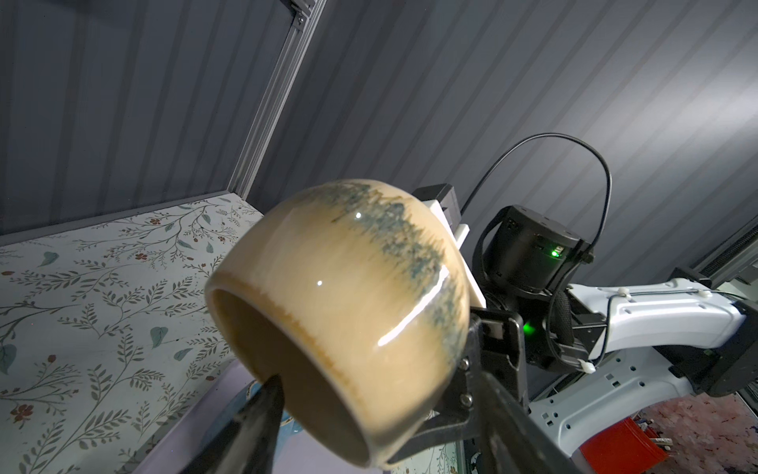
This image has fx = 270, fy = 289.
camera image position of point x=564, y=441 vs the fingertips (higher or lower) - Lower.
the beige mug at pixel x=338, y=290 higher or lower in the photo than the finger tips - Higher.
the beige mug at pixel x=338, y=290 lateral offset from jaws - 1.1 centimeters left.
